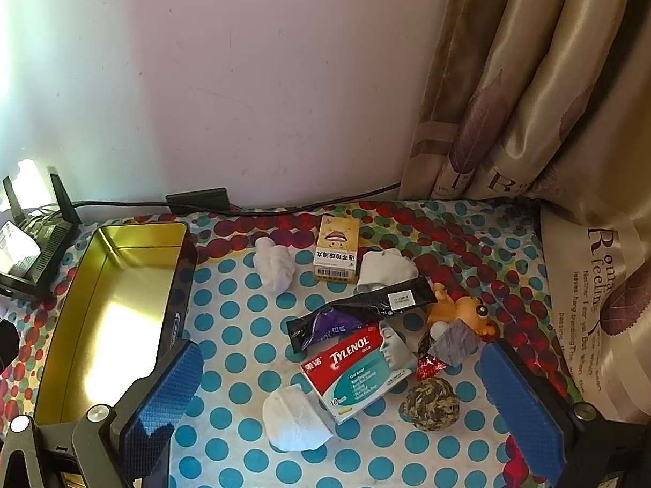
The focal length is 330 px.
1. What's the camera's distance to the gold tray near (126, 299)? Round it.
Roughly 0.35 metres
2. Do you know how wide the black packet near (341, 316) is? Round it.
Roughly 0.03 metres
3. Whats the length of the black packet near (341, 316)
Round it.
Roughly 0.16 metres
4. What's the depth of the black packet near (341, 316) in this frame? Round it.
Roughly 0.34 metres
